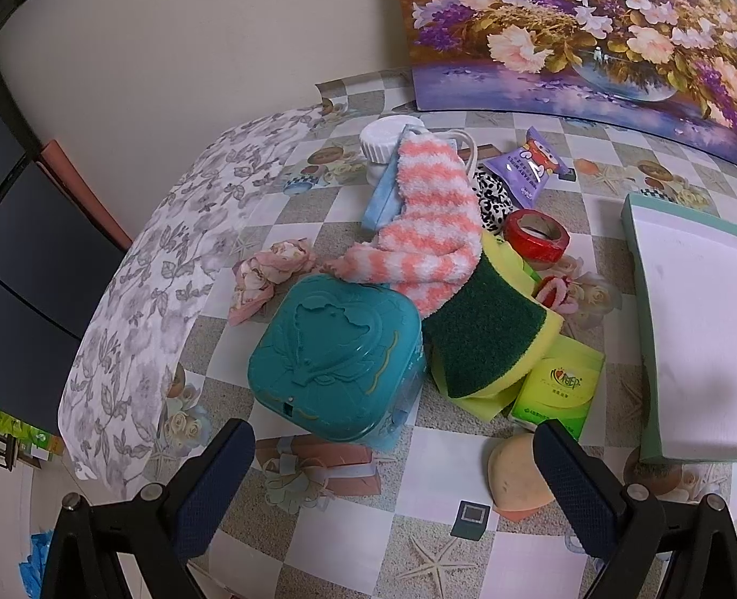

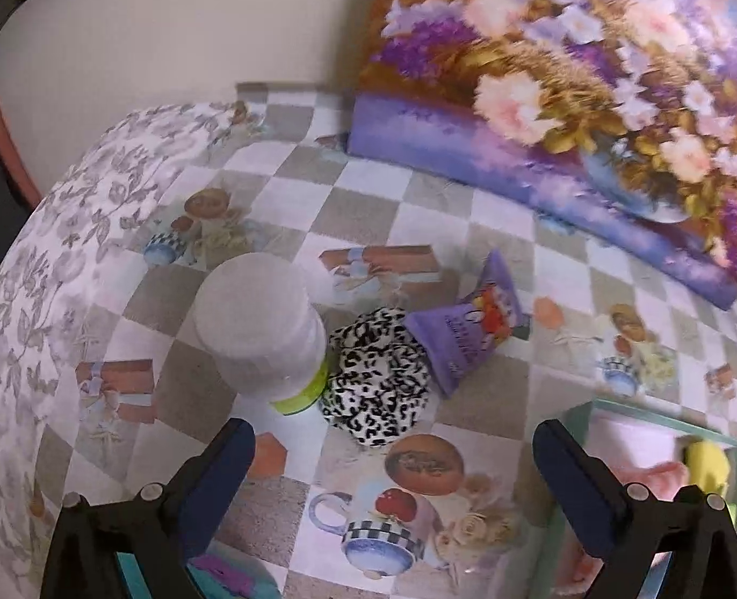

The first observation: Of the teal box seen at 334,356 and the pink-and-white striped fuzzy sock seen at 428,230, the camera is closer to the teal box.
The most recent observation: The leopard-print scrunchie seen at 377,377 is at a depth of 19cm.
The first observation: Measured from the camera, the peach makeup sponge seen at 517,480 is 16cm away.
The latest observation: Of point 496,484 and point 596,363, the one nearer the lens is point 496,484.
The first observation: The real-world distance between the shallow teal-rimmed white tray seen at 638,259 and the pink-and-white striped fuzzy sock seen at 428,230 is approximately 17cm.
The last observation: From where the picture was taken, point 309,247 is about 27cm away.
